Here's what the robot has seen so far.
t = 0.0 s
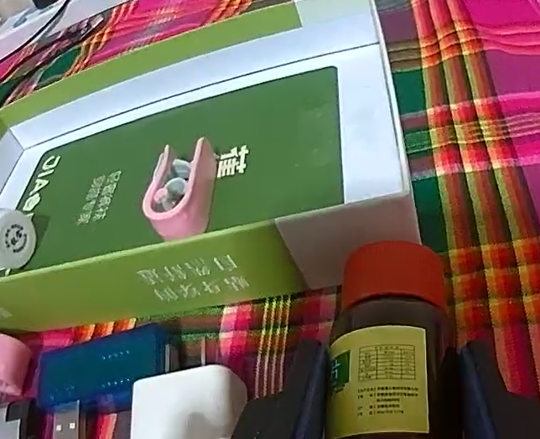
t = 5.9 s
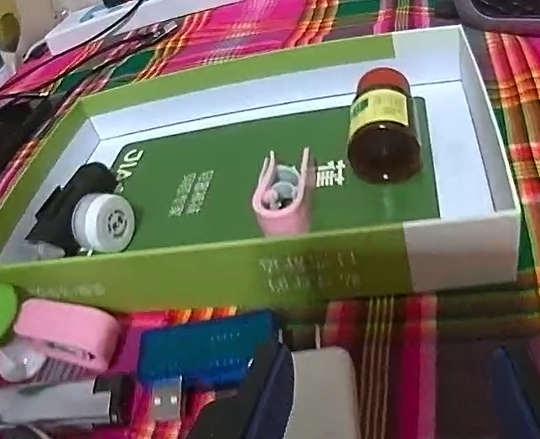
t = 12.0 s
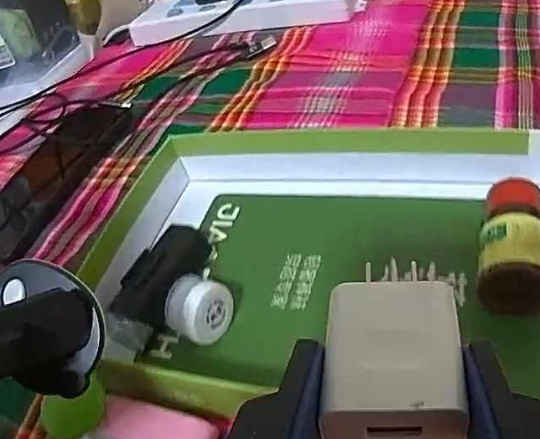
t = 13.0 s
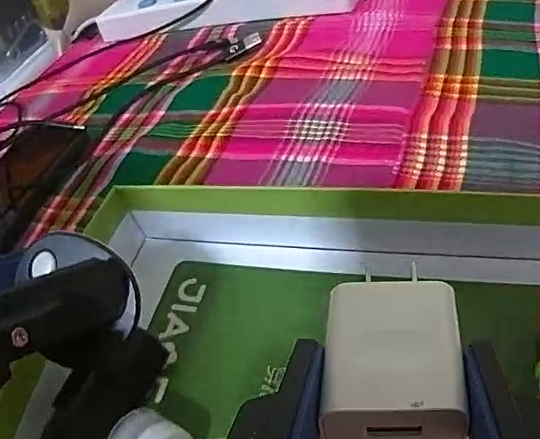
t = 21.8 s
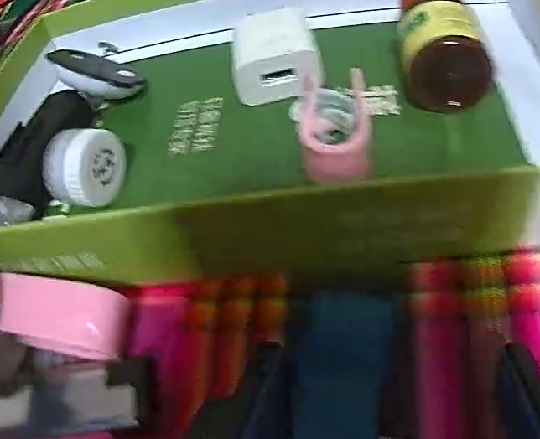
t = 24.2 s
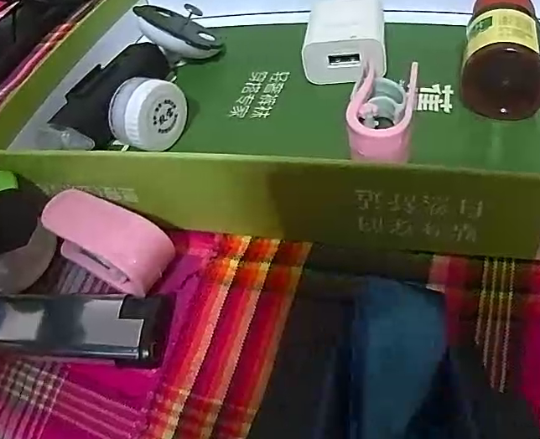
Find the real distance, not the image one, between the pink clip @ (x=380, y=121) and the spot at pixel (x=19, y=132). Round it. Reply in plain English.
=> The distance separating the pink clip @ (x=380, y=121) and the spot at pixel (x=19, y=132) is roughly 15 cm.
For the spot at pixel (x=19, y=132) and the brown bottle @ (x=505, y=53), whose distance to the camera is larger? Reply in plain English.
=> Of the pair the spot at pixel (x=19, y=132) and the brown bottle @ (x=505, y=53), the one farther out is the spot at pixel (x=19, y=132).
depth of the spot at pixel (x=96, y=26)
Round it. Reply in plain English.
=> The camera's distance to the spot at pixel (x=96, y=26) comes out to 24 cm.
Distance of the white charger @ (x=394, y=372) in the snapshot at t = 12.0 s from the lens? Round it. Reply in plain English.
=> The z-distance from the camera to the white charger @ (x=394, y=372) in the snapshot at t = 12.0 s is 10 cm.
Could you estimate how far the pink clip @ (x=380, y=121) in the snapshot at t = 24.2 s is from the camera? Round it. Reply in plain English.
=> Relative to the camera, the pink clip @ (x=380, y=121) in the snapshot at t = 24.2 s sits at a depth of 17 cm.
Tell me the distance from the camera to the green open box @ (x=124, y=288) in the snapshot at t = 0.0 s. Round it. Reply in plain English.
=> The camera depth at the green open box @ (x=124, y=288) in the snapshot at t = 0.0 s is 17 cm.
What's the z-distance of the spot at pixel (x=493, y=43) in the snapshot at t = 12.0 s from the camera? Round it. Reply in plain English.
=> Relative to the camera, the spot at pixel (x=493, y=43) in the snapshot at t = 12.0 s sits at a depth of 36 cm.
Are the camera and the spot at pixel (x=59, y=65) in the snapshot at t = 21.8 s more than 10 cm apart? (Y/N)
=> Y
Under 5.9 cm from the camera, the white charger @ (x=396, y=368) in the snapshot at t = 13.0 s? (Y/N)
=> N
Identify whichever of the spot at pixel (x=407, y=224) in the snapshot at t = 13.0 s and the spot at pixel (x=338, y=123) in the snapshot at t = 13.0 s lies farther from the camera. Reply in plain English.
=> Of the pair the spot at pixel (x=407, y=224) in the snapshot at t = 13.0 s and the spot at pixel (x=338, y=123) in the snapshot at t = 13.0 s, the one farther out is the spot at pixel (x=338, y=123) in the snapshot at t = 13.0 s.
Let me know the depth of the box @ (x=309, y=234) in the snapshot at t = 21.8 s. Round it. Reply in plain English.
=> The box @ (x=309, y=234) in the snapshot at t = 21.8 s sits 13 cm from the camera.
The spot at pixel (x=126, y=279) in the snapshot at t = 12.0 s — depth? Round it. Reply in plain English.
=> The camera is separated from the spot at pixel (x=126, y=279) in the snapshot at t = 12.0 s by 24 cm.
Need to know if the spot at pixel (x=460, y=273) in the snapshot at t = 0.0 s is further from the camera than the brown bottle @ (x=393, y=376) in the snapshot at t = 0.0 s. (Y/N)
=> Y
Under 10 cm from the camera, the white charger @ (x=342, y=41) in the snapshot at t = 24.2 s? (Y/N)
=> N
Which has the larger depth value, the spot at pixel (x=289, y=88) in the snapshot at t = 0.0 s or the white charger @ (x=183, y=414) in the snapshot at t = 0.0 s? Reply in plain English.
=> Seen from the camera, of the spot at pixel (x=289, y=88) in the snapshot at t = 0.0 s and the white charger @ (x=183, y=414) in the snapshot at t = 0.0 s the further one is the spot at pixel (x=289, y=88) in the snapshot at t = 0.0 s.
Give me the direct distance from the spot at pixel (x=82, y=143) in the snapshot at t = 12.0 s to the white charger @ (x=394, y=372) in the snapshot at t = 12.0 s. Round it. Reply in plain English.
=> The 3D distance between the spot at pixel (x=82, y=143) in the snapshot at t = 12.0 s and the white charger @ (x=394, y=372) in the snapshot at t = 12.0 s comes to 35 cm.
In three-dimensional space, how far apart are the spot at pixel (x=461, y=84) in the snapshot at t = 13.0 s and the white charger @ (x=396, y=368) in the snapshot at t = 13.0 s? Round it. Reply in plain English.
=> The Euclidean distance from the spot at pixel (x=461, y=84) in the snapshot at t = 13.0 s to the white charger @ (x=396, y=368) in the snapshot at t = 13.0 s measures 21 cm.
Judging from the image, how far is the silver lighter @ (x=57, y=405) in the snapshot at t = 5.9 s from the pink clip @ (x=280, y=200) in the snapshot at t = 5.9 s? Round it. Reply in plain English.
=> distance from the silver lighter @ (x=57, y=405) in the snapshot at t = 5.9 s to the pink clip @ (x=280, y=200) in the snapshot at t = 5.9 s is roughly 12 cm
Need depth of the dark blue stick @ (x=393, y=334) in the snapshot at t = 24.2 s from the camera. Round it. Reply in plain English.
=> The camera is separated from the dark blue stick @ (x=393, y=334) in the snapshot at t = 24.2 s by 11 cm.
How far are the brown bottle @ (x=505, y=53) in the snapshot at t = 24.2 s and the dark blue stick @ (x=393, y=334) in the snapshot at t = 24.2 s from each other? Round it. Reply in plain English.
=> The segment joining the brown bottle @ (x=505, y=53) in the snapshot at t = 24.2 s and the dark blue stick @ (x=393, y=334) in the snapshot at t = 24.2 s has a length of 10 cm.
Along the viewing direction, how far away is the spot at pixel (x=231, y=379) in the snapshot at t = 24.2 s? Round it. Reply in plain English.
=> The distance from the camera to the spot at pixel (x=231, y=379) in the snapshot at t = 24.2 s is 13 cm.
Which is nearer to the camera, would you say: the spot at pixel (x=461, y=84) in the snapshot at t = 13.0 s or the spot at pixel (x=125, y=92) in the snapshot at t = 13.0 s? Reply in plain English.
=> Between the spot at pixel (x=461, y=84) in the snapshot at t = 13.0 s and the spot at pixel (x=125, y=92) in the snapshot at t = 13.0 s, the one that comes first in depth is the spot at pixel (x=461, y=84) in the snapshot at t = 13.0 s.
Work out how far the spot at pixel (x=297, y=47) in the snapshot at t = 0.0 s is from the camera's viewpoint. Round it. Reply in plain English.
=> From the lens, the spot at pixel (x=297, y=47) in the snapshot at t = 0.0 s is about 25 cm away.
